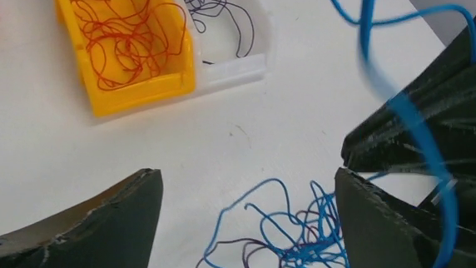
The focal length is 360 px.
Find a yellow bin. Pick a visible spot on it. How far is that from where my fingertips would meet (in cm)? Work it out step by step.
Where the fingertips would meet: at (244, 177), depth ≈ 14.9 cm
Yellow bin: at (120, 12), depth ≈ 46.3 cm
Ahead = object depth - fingertip depth = 46.3 - 14.9 = 31.4 cm
Right of the fingertips ≈ -16.5 cm
Down from the fingertips ≈ -17.4 cm
Straight-line distance = √(ahead² + right² + down²) = √(31.4² + (-16.5)² + (-17.4)²) = 39.5 cm
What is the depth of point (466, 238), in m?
0.08
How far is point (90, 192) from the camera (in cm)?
38.4
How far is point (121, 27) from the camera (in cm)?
46.1
